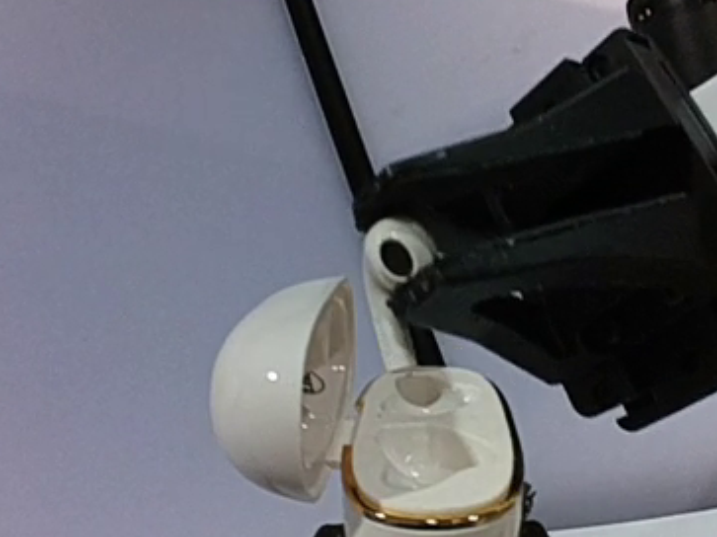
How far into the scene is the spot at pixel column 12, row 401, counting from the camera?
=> Roughly 53.3 cm.
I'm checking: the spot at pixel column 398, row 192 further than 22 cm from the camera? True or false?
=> false
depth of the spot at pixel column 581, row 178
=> About 14.2 cm from the camera.
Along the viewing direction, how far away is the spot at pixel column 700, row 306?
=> About 16.0 cm.
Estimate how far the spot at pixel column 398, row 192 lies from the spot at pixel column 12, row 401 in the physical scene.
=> My estimate is 52.5 cm.
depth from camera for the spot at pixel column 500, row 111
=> It's about 80.9 cm away.
